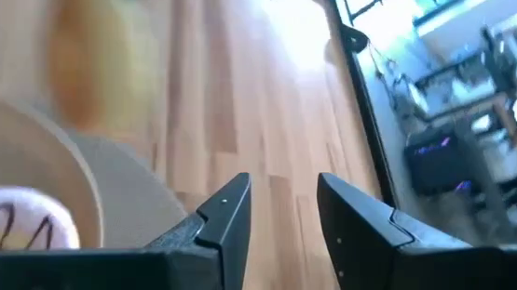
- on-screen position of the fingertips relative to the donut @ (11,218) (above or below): Above
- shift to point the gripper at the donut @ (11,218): Left by 15.1 centimetres; down by 4.8 centimetres
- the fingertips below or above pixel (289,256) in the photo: Above
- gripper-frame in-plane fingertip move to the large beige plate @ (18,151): Left by 17.8 centimetres; down by 2.8 centimetres
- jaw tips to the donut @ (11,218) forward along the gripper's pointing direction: 4.4 centimetres
